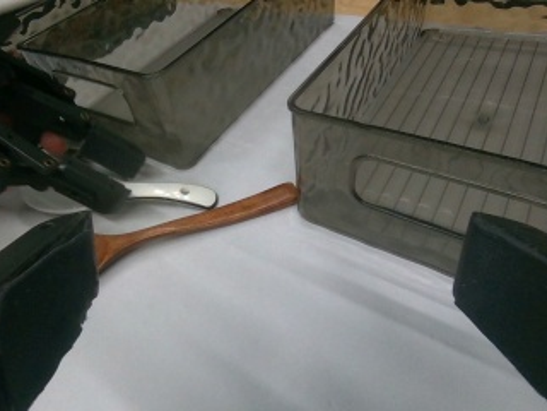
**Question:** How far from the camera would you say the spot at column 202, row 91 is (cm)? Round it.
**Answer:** 25 centimetres

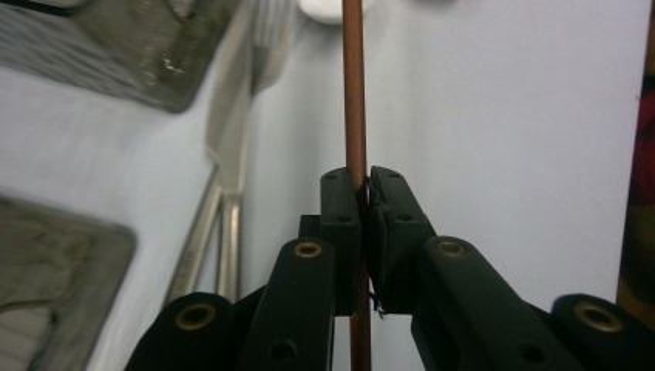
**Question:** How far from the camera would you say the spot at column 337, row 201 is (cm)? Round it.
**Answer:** 9 centimetres

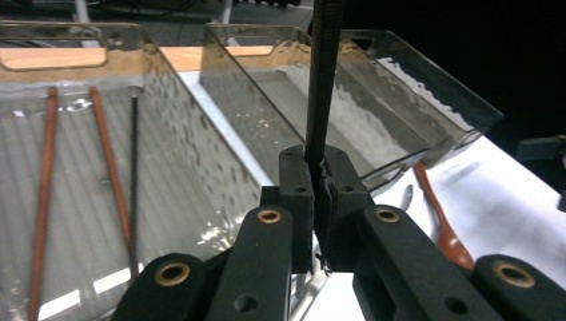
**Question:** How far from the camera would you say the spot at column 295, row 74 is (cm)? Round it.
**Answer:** 46 centimetres

